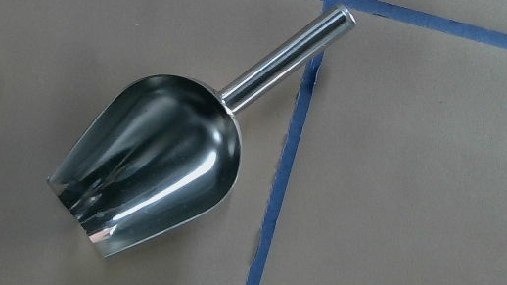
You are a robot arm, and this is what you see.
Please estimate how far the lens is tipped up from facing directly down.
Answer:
5 deg
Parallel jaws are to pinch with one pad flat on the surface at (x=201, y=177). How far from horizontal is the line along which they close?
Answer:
75 deg
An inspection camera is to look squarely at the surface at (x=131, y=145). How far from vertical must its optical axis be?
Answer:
12 deg
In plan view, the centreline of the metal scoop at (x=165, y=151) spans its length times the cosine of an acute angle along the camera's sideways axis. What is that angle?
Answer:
41 deg
